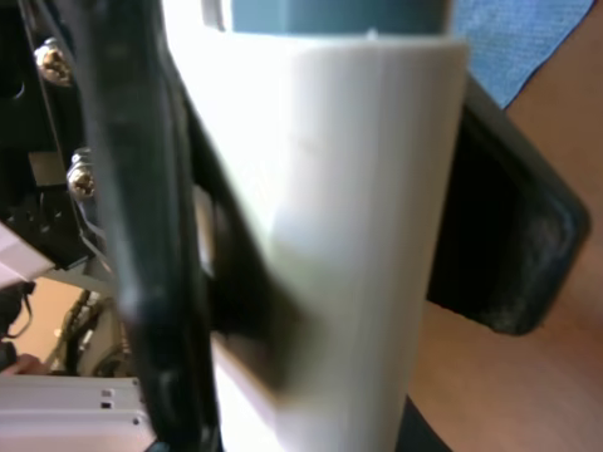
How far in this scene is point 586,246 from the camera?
0.33m

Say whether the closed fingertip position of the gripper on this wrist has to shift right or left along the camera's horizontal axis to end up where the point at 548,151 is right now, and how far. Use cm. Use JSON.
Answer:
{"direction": "right", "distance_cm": 23.1}

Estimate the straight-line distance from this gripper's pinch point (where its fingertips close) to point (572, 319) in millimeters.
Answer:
310

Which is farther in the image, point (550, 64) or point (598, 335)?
point (550, 64)

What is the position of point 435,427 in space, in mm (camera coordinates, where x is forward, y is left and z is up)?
(364, -119, -179)

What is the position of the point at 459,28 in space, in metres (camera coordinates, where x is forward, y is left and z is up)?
(0.523, -0.200, 0.251)

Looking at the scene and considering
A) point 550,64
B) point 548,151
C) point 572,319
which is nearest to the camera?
point 572,319

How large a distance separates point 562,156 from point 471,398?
0.757 feet

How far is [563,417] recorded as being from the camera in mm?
302

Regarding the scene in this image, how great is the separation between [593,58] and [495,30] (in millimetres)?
125

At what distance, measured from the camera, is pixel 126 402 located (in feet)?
1.05

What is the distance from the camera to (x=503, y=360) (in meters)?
0.34

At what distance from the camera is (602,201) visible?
0.34 meters

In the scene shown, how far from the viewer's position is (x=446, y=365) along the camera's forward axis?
1.242 ft

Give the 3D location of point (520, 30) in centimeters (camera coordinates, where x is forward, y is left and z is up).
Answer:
(45.3, -24.0, 21.5)

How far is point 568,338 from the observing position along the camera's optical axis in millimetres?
318

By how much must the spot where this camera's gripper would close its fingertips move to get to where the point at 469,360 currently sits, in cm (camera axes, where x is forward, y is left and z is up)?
(26.6, -15.0, -8.9)

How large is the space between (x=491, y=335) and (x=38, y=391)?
36.9cm

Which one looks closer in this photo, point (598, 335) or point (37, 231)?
point (37, 231)

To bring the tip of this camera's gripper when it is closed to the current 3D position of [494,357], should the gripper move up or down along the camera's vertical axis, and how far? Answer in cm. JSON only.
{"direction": "down", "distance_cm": 8.1}

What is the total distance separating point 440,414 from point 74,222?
33.5cm

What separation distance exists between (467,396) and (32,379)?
354mm

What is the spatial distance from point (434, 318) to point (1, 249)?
0.35m

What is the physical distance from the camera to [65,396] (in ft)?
1.00

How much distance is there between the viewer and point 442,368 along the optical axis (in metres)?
0.38

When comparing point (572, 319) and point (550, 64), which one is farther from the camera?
point (550, 64)

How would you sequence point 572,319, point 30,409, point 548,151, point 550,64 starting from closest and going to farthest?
point 30,409
point 572,319
point 548,151
point 550,64
